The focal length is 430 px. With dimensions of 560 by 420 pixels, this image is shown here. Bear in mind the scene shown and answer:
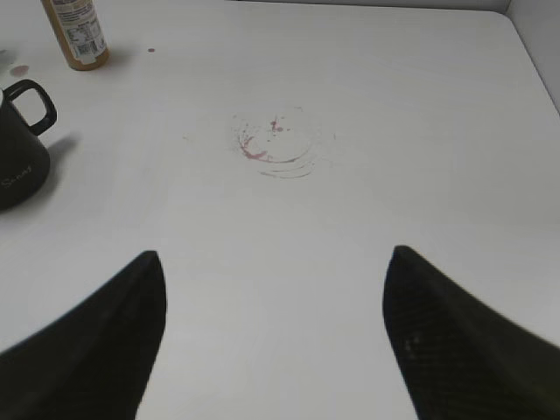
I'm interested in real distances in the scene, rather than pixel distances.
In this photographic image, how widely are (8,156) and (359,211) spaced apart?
308 millimetres

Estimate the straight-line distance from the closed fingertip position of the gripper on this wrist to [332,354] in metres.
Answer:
0.22

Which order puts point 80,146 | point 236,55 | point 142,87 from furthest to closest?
point 236,55
point 142,87
point 80,146

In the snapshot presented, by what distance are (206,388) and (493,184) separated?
31.7cm

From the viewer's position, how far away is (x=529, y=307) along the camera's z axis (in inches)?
13.38

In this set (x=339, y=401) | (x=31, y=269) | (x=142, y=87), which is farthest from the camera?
(x=142, y=87)

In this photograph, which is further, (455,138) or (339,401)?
(455,138)

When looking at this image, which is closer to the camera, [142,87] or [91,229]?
[91,229]

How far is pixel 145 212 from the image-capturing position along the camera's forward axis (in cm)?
39.5

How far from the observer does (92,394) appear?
0.07m

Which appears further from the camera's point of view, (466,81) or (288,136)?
(466,81)

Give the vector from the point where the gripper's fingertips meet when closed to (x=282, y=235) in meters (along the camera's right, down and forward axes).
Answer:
(0.002, 0.012, 0.258)

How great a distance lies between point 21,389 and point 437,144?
0.45m

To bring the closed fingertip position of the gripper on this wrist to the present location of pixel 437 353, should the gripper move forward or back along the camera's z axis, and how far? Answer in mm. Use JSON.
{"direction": "back", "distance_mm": 31}

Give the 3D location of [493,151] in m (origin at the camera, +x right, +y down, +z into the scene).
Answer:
(0.219, -0.043, 0.446)

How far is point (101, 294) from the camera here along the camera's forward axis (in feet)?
0.30

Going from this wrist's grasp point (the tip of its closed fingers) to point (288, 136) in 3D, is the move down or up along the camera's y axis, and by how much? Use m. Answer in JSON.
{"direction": "up", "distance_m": 0.088}

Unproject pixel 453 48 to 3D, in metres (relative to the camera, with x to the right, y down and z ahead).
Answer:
(0.223, -0.189, 0.562)

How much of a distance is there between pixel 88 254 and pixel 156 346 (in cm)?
28.7

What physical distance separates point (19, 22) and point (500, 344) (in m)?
0.71

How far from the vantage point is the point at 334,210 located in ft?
1.30

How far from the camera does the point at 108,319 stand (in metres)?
0.08

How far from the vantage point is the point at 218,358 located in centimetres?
31.4

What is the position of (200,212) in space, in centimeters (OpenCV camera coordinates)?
(-7.5, 1.7, 39.5)

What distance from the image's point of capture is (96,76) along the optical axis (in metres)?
0.52

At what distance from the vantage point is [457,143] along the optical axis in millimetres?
453

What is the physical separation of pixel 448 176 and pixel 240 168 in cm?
20.6
